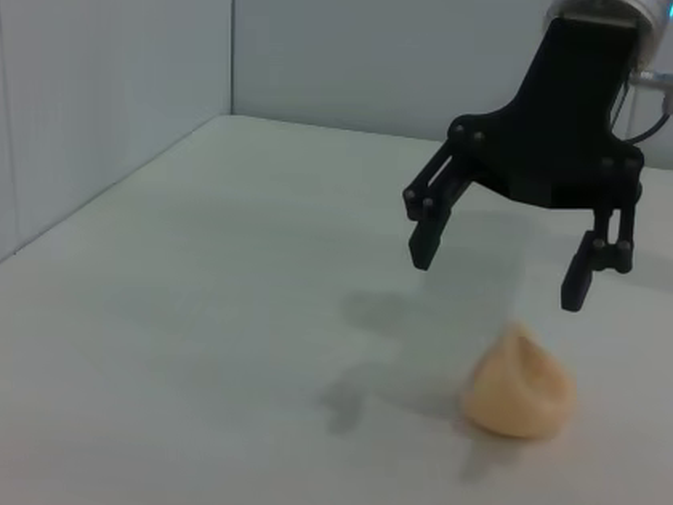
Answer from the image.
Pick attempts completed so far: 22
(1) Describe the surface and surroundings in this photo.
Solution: A plain, pale tabletop is bordered by light-coloured walls or panels.
(2) Hey, which is nearer the camera, the point at column 386, row 480 or the point at column 290, row 18? Reply in plain English.
Solution: Of the two, the point at column 386, row 480 and the point at column 290, row 18, the one nearest the camera is the point at column 386, row 480.
(3) Depth estimate for the point at column 2, row 156, please. Reply in plain English.
Solution: In this image, the depth of the point at column 2, row 156 is roughly 616 millimetres.
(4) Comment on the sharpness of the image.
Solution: Somewhat soft and blurry
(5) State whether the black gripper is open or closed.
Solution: The black gripper is open, with its two fingers spread apart.
(6) Distance from the point at column 568, row 121 to the point at column 191, row 170? Reply in plain English.
Solution: Taking depth into account, the point at column 191, row 170 and the point at column 568, row 121 are 433 millimetres apart.
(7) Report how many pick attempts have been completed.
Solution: 22 pick attempts have been completed so far.
(8) Tell me by how much the point at column 191, row 170 is farther from the camera than the pastry at column 518, row 385. Reply in plain English.
Solution: The depth gap between the pastry at column 518, row 385 and the farther point at column 191, row 170 is 352 millimetres.
